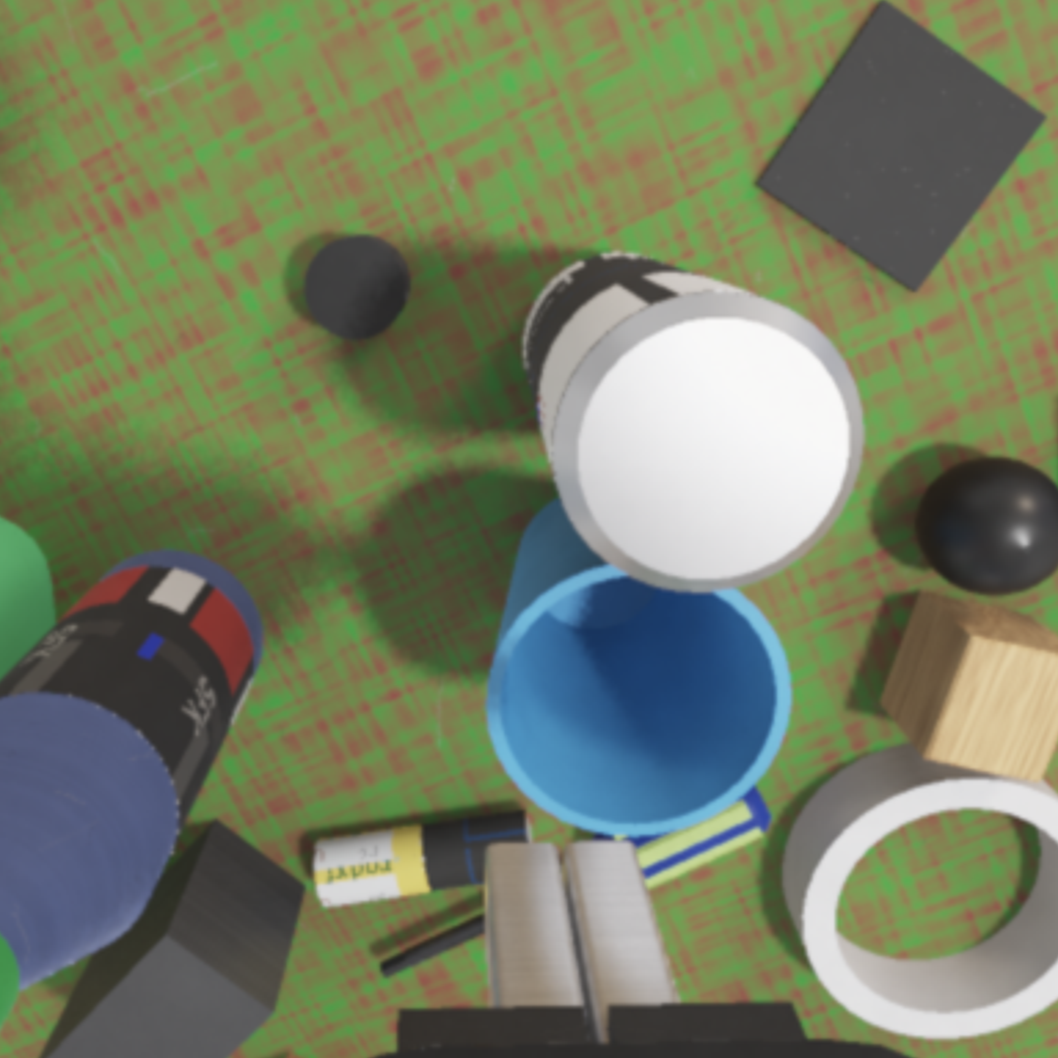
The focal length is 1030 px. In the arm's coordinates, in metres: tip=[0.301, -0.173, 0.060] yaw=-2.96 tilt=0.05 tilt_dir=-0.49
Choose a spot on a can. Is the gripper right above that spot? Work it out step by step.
Can: at (690, 422)
Where the gripper would land: (526, 593)
Error right in the image ≈ 0.024 m
Error up in the image ≈ 0.060 m
Image right, in the arm's axes = (cos(yaw), sin(yaw)) = (cos(-2.96), sin(-2.96)) = (-0.984, -0.181)
Image up, in the arm's axes = (-sin(yaw), cos(yaw)) = (0.181, -0.984)
Move = error right × image right + error up × image up = 0.024 × (-0.984, -0.181) + 0.060 × (0.181, -0.984) = (-0.013, -0.063) m
Goal = tip + move = (0.301, -0.173) + (-0.013, -0.063) = (0.288, -0.236) m
Distance to move = √((-0.013)² + (-0.063)²) = 0.064 m
Lined up (within 0.02 m)? 0.064 ≥ 0.02, so no
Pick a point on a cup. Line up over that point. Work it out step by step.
Cup: at (629, 690)
Where the gripper would land: (526, 593)
Error right in the image ≈ 0.030 m
Error up in the image ≈ -0.037 m
Image right, in the arm's axes = (cos(yaw), sin(yaw)) = (cos(-2.96), sin(-2.96)) = (-0.984, -0.181)
Image up, in the arm's axes = (-sin(yaw), cos(yaw)) = (0.181, -0.984)
Move = error right × image right + error up × image up = 0.030 × (-0.984, -0.181) + (-0.037) × (0.181, -0.984) = (-0.036, 0.031) m
Goal = tip + move = (0.301, -0.173) + (-0.036, 0.031) = (0.265, -0.142) m
Distance to move = √((-0.036)² + 0.031²) = 0.048 m
Lined up before the move (within 0.02 m)? 0.048 ≥ 0.02, so no
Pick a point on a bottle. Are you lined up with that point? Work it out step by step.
Bottle: at (39, 819)
Where the gripper would land: (526, 593)
Error right in the image ≈ -0.098 m
Error up in the image ≈ -0.020 m
Image right, in the arm's axes = (cos(yaw), sin(yaw)) = (cos(-2.96), sin(-2.96)) = (-0.984, -0.181)
Image up, in the arm's axes = (-sin(yaw), cos(yaw)) = (0.181, -0.984)
Move = error right × image right + error up × image up = -0.098 × (-0.984, -0.181) + (-0.020) × (0.181, -0.984) = (0.093, 0.037) m
Goal = tip + move = (0.301, -0.173) + (0.093, 0.037) = (0.394, -0.136) m
Distance to move = √(0.093² + 0.037²) = 0.100 m
Lined up (within 0.02 m)? 0.100 ≥ 0.02, so no
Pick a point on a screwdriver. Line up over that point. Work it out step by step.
Screwdriver: at (654, 858)
Where the gripper would land: (526, 593)
Error right in the image ≈ 0.043 m
Error up in the image ≈ -0.103 m
Image right, in the arm's axes = (cos(yaw), sin(yaw)) = (cos(-2.96), sin(-2.96)) = (-0.984, -0.181)
Image up, in the arm's axes = (-sin(yaw), cos(yaw)) = (0.181, -0.984)
Move = error right × image right + error up × image up = 0.043 × (-0.984, -0.181) + (-0.103) × (0.181, -0.984) = (-0.061, 0.094) m
Goal = tip + move = (0.301, -0.173) + (-0.061, 0.094) = (0.240, -0.079) m
Distance to move = √((-0.061)² + 0.094²) = 0.112 m
Lined up before the move (within 0.02 m)? 0.112 ≥ 0.02, so no
